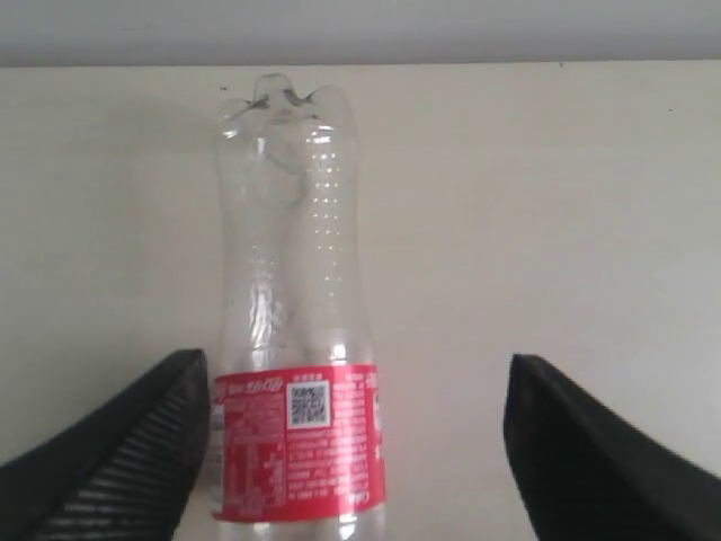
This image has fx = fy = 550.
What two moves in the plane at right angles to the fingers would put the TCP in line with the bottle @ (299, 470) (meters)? left by 0.021 meters, down by 0.057 meters
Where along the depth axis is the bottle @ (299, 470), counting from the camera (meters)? 0.177 meters
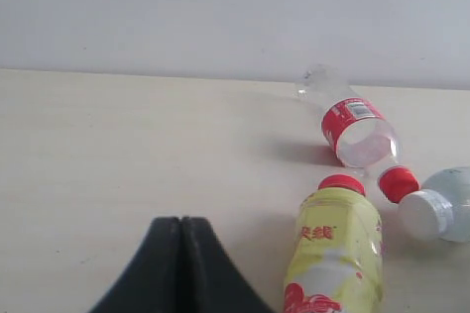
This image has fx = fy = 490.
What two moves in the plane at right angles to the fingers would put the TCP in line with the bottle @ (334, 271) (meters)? right by 0.096 meters, down by 0.125 meters
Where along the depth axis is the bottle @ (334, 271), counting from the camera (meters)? 0.311 meters
